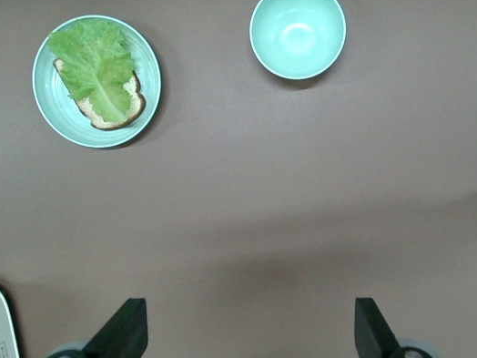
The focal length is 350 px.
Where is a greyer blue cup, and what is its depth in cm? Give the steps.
Location: (299, 23)
Edges: (249, 30), (345, 30)
Apparent size = 345 - 249 = 96 px
Physical size ≈ 13.7 cm
Depth = focal length · physical size / apparent size = 350 · 13.7 / 96 = 49.9 cm
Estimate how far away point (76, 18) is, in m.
0.536
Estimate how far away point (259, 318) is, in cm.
59.3
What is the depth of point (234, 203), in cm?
57.6
